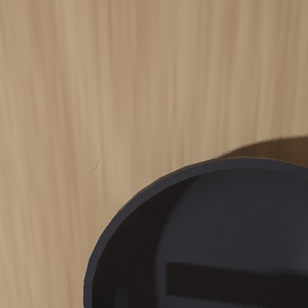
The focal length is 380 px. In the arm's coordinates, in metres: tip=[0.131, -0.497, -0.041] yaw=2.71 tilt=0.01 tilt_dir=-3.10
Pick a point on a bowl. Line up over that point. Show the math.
Bowl: pixel (239, 241)
Where the gripper would land: (210, 271)
Error right in the image ≈ 0.011 m
Error up in the image ≈ 0.014 m
Image right, in the arm's axes = (cos(yaw), sin(yaw)) = (cos(2.71), sin(2.71)) = (-0.908, 0.418)
Image up, in the arm's axes = (-sin(yaw), cos(yaw)) = (-0.418, -0.908)
Move = error right · image right + error up · image up = 0.011 · (-0.908, 0.418) + 0.014 · (-0.418, -0.908) = (-0.016, -0.008) m
New position = tip + move = (0.131, -0.497) + (-0.016, -0.008) = (0.115, -0.505) m
Distance to move = √((-0.016)² + (-0.008)²) = 0.018 m
Lined up already (within 0.02 m)? 0.018 < 0.02, so yes
